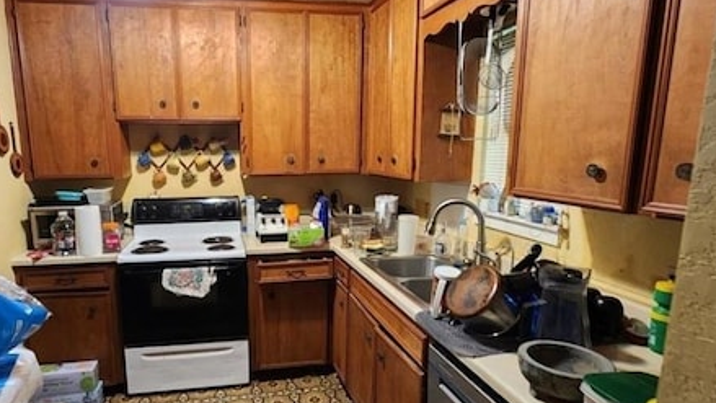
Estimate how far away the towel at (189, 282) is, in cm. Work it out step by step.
Edge pixels: (160, 282), (216, 282)
Physical size ≈ 31.2 cm
Apparent size = 216 − 160 = 56 px
Focal length ≈ 440 px
Distance = focal length × physical size / apparent size = 440 × 31.2 / 56 = 245.1 cm
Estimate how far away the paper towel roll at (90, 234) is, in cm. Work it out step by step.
Edge pixels: (87, 204), (91, 256)
Physical size ≈ 29.3 cm
Apparent size = √((91 − 87)² + (256 − 204)²) = 52 px
Distance = focal length × physical size / apparent size = 440 × 29.3 / 52 = 247.9 cm
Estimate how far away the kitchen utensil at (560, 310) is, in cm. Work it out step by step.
Edge pixels: (566, 266), (564, 342)
Physical size ≈ 21.3 cm
Apparent size = √((566 − 564)² + (342 − 266)²) = 76 px
Distance = focal length × physical size / apparent size = 440 × 21.3 / 76 = 123.3 cm
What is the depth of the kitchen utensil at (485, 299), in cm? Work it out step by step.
Edge pixels: (442, 304), (515, 304)
Physical size ≈ 22.0 cm
Apparent size = 515 − 442 = 73 px
Distance = focal length × physical size / apparent size = 440 × 22.0 / 73 = 132.6 cm
